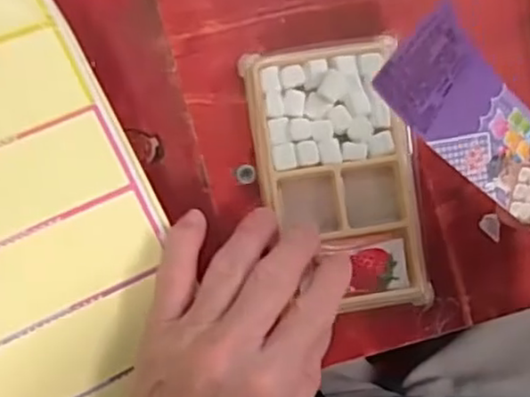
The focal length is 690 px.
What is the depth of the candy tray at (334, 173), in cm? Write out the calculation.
Endpoints: (315, 47), (361, 310)
Physical size ≈ 13.8 cm
Size in the image = √((361 − 315)² + (310 − 47)²) = 267 px
Distance = focal length × physical size ÷ size in the image = 690 × 13.8 ÷ 267 = 35.7 cm
